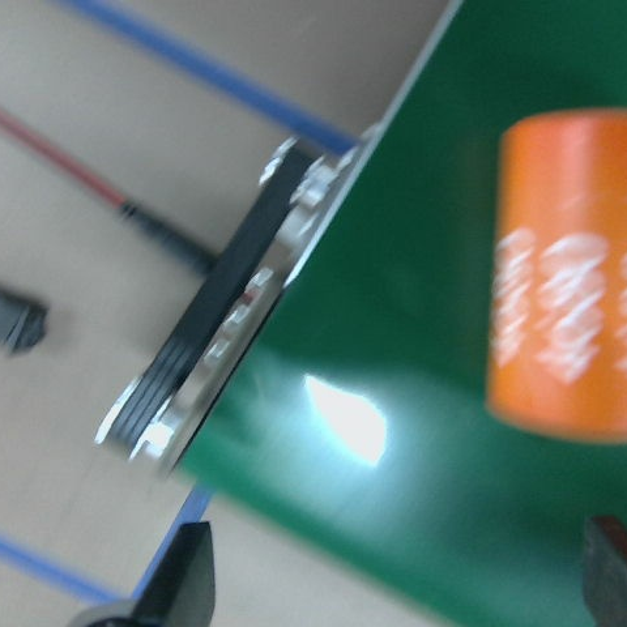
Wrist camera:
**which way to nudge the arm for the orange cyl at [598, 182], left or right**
Right

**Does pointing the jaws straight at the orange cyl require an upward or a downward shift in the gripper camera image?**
Up

